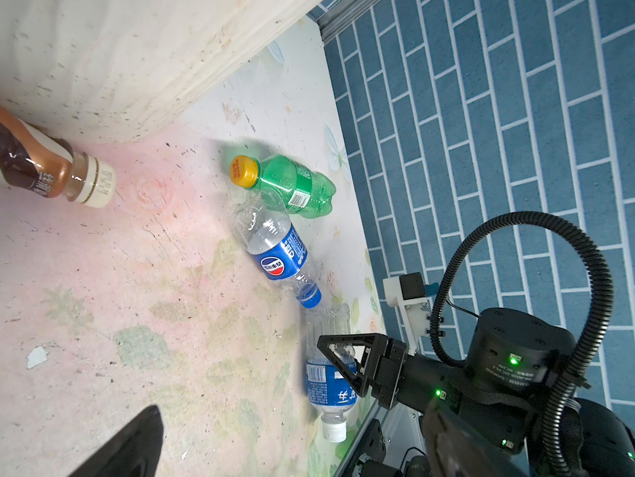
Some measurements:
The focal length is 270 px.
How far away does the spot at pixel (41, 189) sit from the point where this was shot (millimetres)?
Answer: 152 millimetres
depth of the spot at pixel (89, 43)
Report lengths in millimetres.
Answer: 117 millimetres
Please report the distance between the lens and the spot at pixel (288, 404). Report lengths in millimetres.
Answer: 326 millimetres
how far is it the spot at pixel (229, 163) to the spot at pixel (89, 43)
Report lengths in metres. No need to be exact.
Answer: 0.20 metres
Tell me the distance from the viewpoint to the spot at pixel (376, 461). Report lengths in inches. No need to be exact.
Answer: 17 inches
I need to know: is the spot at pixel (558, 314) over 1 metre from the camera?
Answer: nope
